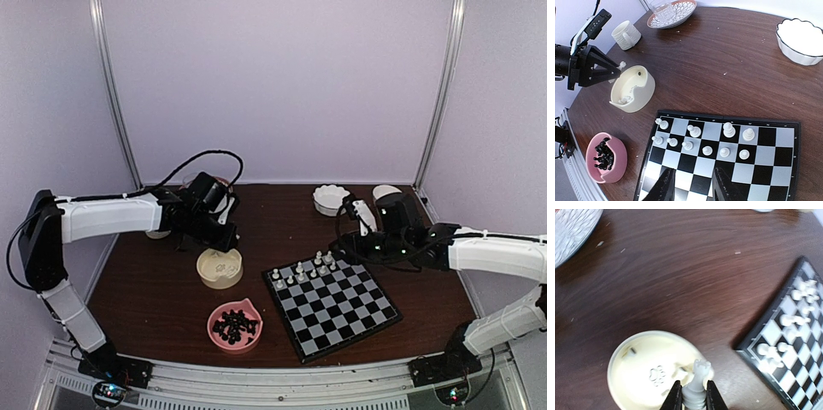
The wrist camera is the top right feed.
Operator: Give the sideways, vertical and forward/back distances from the fingertips to the white scalloped bowl located at <802, 40>.
[a] left by 28 cm / up by 12 cm / forward by 24 cm
[b] left by 28 cm / down by 12 cm / forward by 24 cm
[c] right by 28 cm / up by 12 cm / forward by 24 cm
[d] right by 28 cm / down by 12 cm / forward by 24 cm
Robot: [c]
